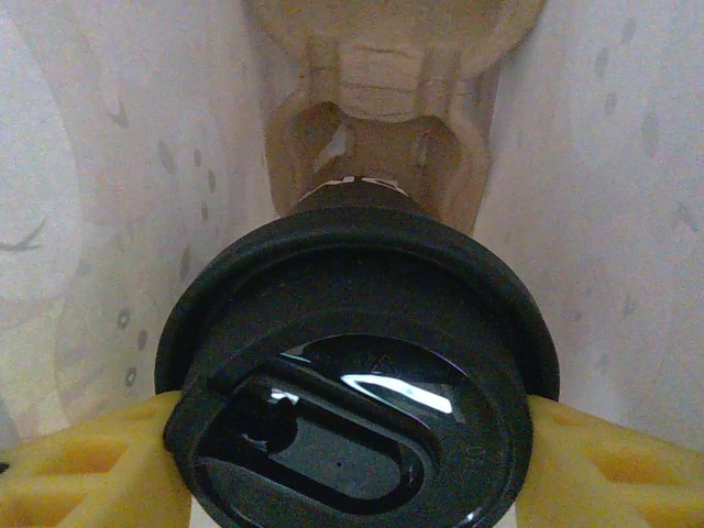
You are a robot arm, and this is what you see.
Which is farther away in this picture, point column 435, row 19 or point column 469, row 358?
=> point column 435, row 19
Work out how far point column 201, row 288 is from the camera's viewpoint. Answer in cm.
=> 8.4
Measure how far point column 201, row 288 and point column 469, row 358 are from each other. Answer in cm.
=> 5.1
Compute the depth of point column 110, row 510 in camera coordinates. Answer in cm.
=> 5.9
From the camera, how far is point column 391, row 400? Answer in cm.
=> 7.4
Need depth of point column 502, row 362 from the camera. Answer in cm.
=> 7.3
